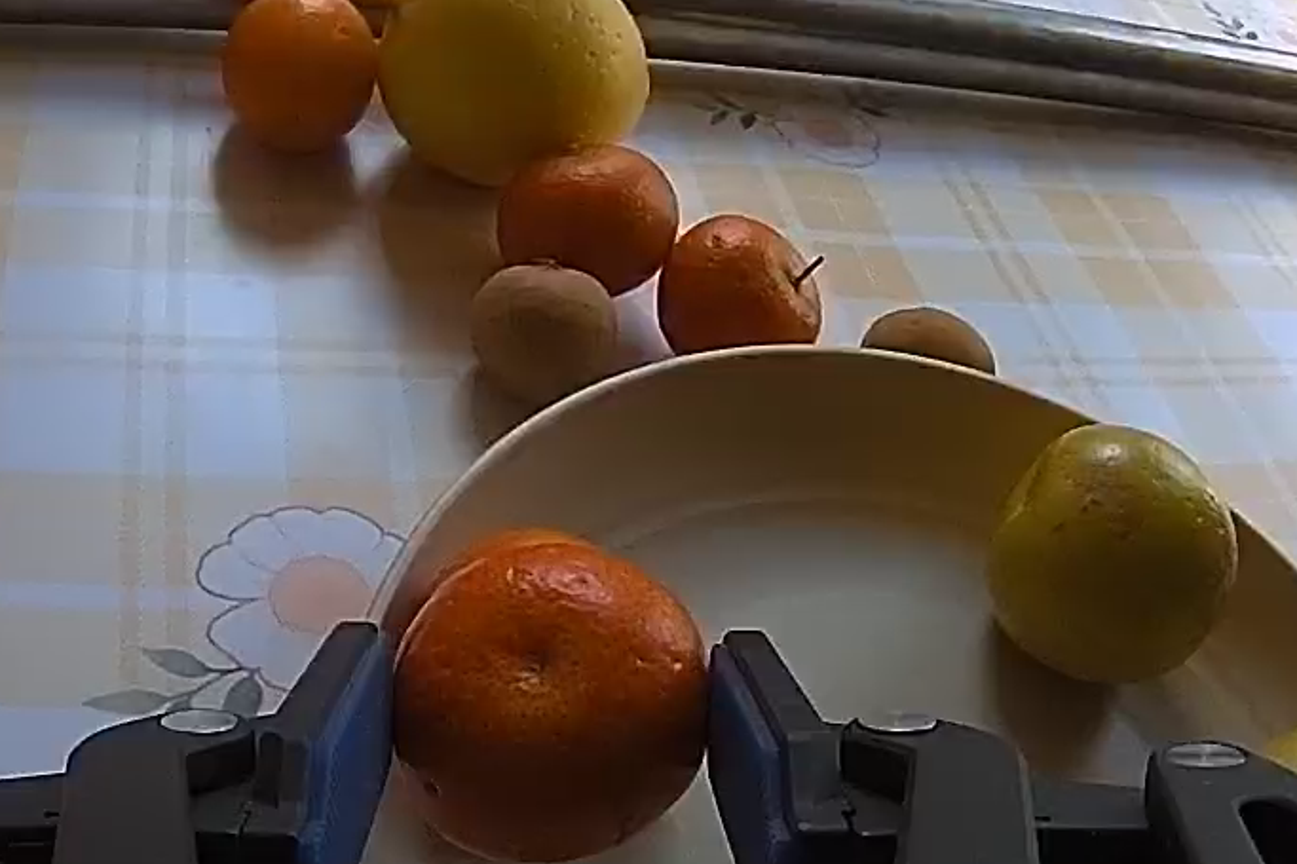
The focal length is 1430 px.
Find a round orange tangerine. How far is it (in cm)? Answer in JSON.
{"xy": [553, 695], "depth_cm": 13.8}
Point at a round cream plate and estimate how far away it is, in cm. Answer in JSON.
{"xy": [817, 424], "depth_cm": 26.4}
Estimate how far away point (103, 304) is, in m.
0.276
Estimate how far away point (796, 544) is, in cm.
25.9
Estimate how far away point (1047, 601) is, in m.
0.231
